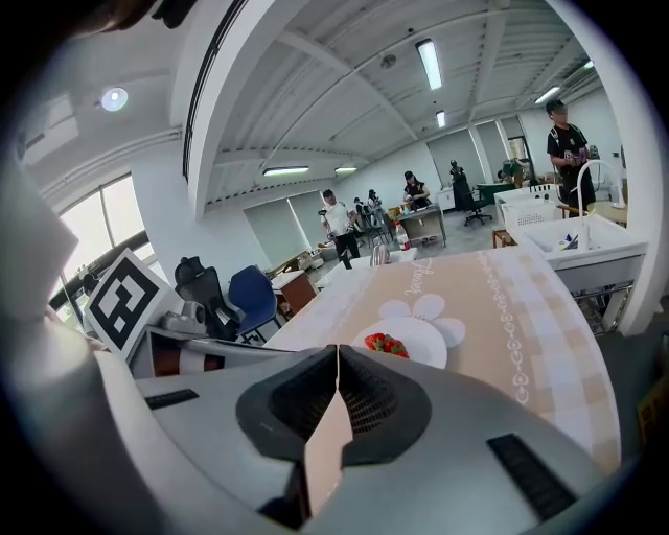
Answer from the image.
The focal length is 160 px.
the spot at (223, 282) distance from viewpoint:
10.8 feet
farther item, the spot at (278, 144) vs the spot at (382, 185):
the spot at (382, 185)
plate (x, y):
(419, 346)
